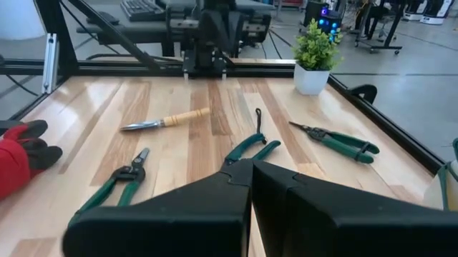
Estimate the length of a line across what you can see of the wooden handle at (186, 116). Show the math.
Real size ≈ 9.0 cm
Endpoints: (164, 122), (209, 111)
Apparent size = √((209 - 164)² + (122 - 111)²) = 46 px
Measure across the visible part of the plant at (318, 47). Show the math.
Real size ≈ 9.3 cm
Endpoints: (297, 40), (335, 53)
Apparent size = √((335 - 297)² + (53 - 40)²) = 40 px
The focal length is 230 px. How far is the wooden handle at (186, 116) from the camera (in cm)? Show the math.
Distance from the camera = focal length × real size / apparent size = 230 × 9.0 / 46 = 45.0 cm
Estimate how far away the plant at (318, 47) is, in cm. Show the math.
Distance from the camera = focal length × real size / apparent size = 230 × 9.3 / 40 = 53.5 cm
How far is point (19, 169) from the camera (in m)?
0.292
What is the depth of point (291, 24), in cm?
479.8
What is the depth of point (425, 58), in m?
3.866
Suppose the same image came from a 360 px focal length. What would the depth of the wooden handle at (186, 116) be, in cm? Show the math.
Distance from the camera = focal length × real size / apparent size = 360 × 9.0 / 46 = 70.4 cm
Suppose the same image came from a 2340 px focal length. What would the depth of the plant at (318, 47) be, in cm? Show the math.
Distance from the camera = focal length × real size / apparent size = 2340 × 9.3 / 40 = 544.0 cm
